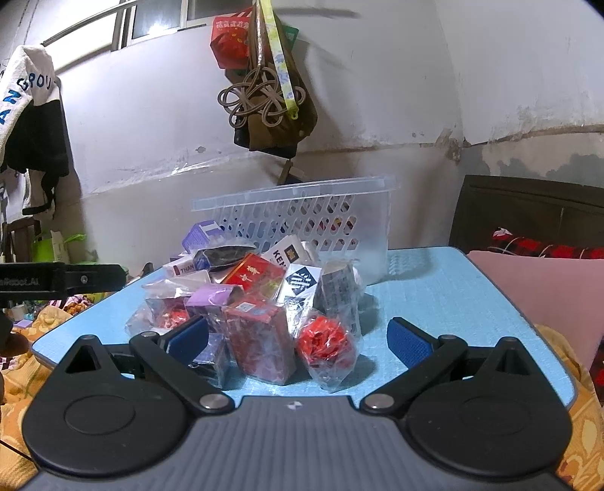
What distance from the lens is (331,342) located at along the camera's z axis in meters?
0.170

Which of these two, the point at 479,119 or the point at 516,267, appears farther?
the point at 479,119

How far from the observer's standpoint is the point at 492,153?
0.950m

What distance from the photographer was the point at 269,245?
14.01 inches

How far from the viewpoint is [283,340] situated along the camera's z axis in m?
0.179

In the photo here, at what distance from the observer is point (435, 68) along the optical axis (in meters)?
1.028

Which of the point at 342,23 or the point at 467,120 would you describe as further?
the point at 467,120

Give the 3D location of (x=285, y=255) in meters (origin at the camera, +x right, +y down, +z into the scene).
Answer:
(-0.015, 0.003, 0.287)

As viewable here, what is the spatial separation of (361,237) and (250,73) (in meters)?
0.789

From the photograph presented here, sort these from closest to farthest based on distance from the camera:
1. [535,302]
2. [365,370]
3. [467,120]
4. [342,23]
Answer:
[365,370] < [535,302] < [342,23] < [467,120]

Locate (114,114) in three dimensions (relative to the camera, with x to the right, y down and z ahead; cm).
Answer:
(-81.6, -60.9, 93.3)

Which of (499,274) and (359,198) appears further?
(499,274)

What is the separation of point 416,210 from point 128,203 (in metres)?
1.274

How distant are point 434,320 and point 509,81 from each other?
111.6cm

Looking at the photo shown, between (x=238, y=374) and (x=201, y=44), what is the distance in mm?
1278

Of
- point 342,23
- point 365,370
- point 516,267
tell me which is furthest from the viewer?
point 342,23

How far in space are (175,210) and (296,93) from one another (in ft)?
2.189

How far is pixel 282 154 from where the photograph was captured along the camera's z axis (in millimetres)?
969

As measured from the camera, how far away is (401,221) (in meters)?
1.191

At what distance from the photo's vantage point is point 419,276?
0.342m

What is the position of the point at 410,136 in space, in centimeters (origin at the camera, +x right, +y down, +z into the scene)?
(49.3, -51.3, 110.6)

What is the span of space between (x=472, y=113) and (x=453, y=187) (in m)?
0.383

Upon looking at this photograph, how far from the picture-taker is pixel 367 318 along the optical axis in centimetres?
26.5
